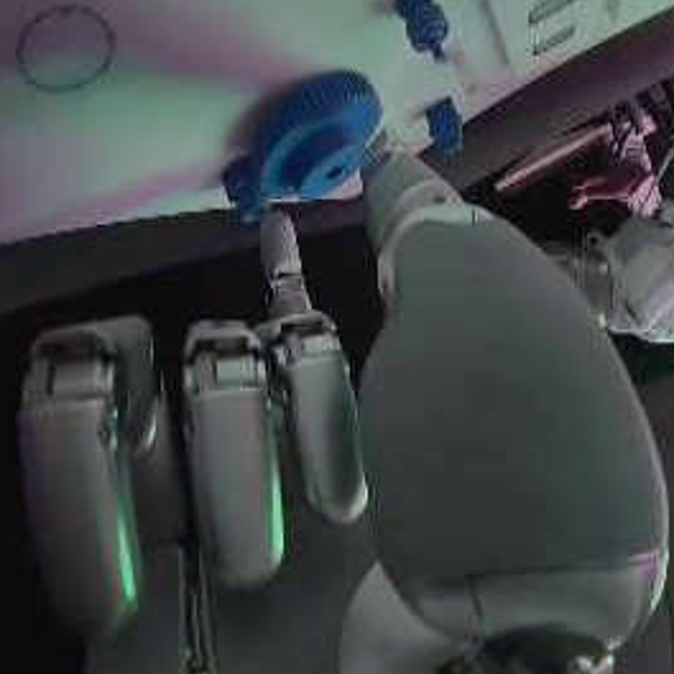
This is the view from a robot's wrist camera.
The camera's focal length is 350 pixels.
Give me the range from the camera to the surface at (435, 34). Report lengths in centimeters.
About 8.9 cm.
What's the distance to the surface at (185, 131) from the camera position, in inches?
Somewhere near 4.4 in.
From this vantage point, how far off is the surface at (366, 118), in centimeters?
I'd estimate 13.3 cm.
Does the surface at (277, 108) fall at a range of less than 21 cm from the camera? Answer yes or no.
Yes
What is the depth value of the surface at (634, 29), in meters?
About 0.139 m from the camera.
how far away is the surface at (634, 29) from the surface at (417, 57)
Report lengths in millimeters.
roughly 185 mm
